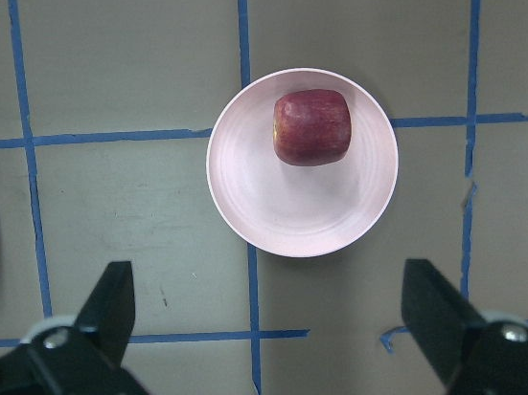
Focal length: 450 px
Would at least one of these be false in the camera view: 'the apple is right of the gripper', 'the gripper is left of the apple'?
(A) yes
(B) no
(B) no
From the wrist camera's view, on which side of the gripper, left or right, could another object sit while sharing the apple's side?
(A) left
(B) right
(B) right
